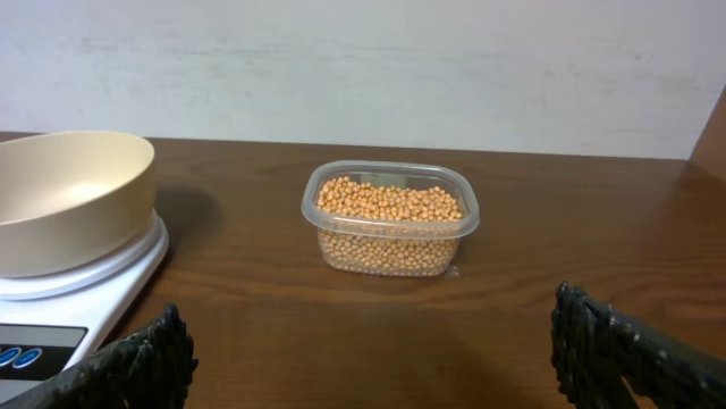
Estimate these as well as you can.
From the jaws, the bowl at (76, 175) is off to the left as seen in the photo.
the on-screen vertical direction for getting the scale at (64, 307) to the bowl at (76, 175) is up
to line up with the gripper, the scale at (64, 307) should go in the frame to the right.
